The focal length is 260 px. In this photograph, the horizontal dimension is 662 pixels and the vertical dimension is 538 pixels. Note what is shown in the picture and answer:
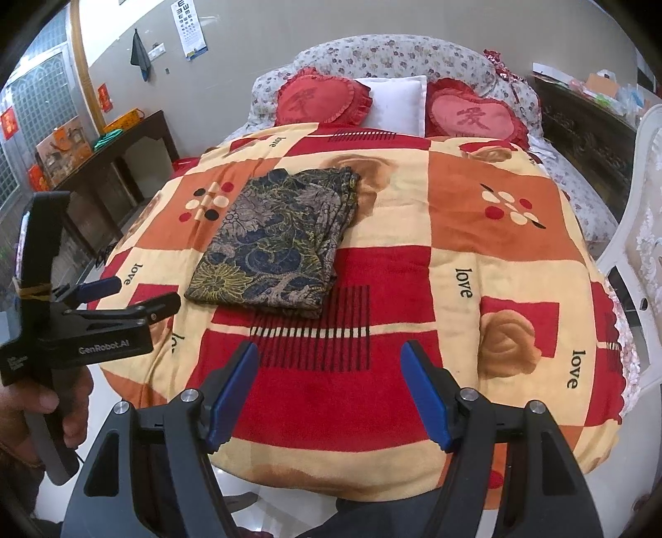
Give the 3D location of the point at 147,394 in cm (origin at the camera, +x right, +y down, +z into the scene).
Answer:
(-24.3, 15.4, 24.5)

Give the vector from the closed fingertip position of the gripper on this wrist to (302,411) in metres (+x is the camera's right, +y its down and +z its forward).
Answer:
(-0.030, 0.097, 0.099)

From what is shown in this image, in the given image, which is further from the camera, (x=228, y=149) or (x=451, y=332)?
(x=228, y=149)

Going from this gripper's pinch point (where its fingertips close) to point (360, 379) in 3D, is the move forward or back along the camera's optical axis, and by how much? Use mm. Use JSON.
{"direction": "forward", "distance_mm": 115}

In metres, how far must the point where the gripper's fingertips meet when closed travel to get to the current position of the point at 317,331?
0.16

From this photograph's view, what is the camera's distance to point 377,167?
418 mm

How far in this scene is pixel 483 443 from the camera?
54 millimetres

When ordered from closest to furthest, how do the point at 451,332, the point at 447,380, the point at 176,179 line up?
the point at 447,380 < the point at 451,332 < the point at 176,179

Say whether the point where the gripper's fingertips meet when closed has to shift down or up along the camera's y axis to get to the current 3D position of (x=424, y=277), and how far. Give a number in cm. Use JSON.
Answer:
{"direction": "up", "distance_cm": 3.8}

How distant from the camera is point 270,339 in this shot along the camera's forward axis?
0.29m

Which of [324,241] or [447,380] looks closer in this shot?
[447,380]

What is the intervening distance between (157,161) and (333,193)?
2.11 metres

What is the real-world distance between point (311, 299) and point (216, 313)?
0.501 ft

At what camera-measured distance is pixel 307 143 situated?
21.61 inches

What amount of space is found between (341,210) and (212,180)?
0.37 metres

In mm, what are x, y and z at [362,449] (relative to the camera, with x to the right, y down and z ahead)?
(28, 159, 197)

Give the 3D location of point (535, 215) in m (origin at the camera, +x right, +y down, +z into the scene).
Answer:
(0.409, -0.125, 0.381)

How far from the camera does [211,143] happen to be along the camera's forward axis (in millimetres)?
1507

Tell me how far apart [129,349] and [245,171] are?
0.49m

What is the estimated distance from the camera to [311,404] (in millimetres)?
232

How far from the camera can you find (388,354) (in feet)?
0.85

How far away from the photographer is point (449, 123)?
0.74 m

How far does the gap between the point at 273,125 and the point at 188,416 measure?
118.2cm

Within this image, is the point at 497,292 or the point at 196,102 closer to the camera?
the point at 497,292

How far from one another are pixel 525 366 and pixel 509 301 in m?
0.10

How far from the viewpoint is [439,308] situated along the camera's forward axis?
0.976ft

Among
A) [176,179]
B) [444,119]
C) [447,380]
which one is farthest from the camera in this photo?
[444,119]
